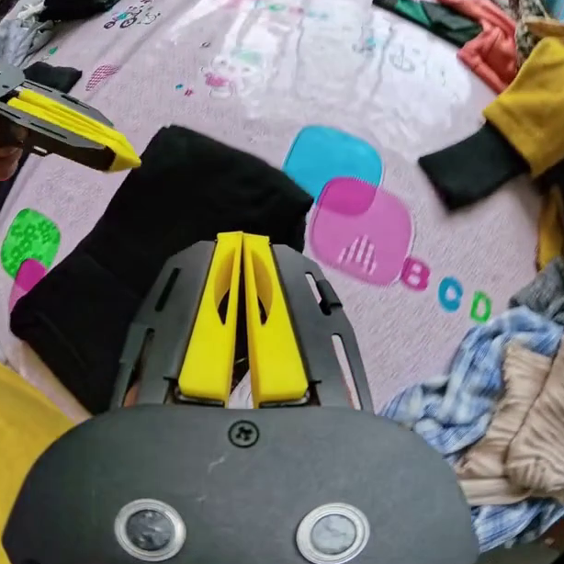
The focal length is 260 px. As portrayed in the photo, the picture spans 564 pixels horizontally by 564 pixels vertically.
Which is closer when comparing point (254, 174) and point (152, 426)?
point (152, 426)

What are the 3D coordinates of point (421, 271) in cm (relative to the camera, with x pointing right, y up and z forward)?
(19.0, 0.8, 32.7)

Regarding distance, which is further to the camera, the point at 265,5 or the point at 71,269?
the point at 265,5

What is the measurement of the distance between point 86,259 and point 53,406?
25.8 cm

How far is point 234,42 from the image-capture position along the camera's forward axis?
0.360 meters

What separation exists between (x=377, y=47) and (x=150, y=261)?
1.926 feet

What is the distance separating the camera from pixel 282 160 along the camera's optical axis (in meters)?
0.335

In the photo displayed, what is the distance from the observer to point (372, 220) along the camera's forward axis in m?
0.331

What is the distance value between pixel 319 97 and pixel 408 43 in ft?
1.020

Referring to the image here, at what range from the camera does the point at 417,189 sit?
0.338 metres

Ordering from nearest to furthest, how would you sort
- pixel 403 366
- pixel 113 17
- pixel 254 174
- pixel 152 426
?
pixel 152 426 → pixel 254 174 → pixel 403 366 → pixel 113 17

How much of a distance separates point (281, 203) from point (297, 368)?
0.665 ft

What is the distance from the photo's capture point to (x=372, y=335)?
317 mm

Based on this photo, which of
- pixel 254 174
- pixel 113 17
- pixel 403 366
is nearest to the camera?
pixel 254 174

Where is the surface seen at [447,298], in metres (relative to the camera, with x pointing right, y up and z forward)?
(0.231, -0.032, 0.325)

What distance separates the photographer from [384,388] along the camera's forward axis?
1.023 feet

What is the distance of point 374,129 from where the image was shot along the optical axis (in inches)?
13.66

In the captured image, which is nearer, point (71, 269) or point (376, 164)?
point (71, 269)

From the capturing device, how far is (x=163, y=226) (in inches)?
10.05

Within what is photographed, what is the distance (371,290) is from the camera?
0.323m

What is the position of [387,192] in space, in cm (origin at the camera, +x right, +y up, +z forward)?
(15.3, 12.0, 33.6)

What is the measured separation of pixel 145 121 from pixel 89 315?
0.329 m

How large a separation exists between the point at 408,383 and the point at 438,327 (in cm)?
8.3
